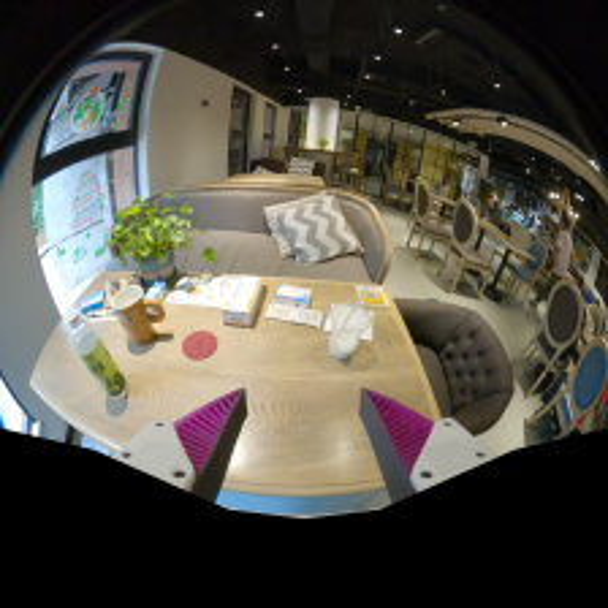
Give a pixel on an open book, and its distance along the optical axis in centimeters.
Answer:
(229, 297), 58.7 centimeters

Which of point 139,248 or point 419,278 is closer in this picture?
point 139,248

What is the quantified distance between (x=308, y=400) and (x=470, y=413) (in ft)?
1.78

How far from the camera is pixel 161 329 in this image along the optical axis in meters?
0.53

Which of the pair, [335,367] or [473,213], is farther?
[473,213]

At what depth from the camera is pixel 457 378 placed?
28.87 inches

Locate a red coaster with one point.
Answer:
(199, 346)

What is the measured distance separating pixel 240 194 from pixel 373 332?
4.272 ft

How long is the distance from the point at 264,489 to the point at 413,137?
6724mm

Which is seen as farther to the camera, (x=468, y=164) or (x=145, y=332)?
(x=468, y=164)

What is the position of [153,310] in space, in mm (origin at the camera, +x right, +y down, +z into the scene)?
(-363, 19, 482)

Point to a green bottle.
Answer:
(104, 373)

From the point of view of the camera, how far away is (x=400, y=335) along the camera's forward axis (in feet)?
2.00

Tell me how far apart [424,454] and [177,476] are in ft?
0.31

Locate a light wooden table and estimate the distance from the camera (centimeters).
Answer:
(272,381), 46.5 centimeters

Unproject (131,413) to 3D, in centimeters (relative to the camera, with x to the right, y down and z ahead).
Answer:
(-35.3, 22.6, 33.9)

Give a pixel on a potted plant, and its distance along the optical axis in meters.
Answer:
(147, 240), 0.544 meters

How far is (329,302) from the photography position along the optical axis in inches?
27.43

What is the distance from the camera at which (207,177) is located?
8.227 ft

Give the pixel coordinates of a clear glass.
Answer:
(346, 332)

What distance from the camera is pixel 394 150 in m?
4.74

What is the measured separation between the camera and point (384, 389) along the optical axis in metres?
0.47

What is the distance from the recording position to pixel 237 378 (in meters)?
0.46
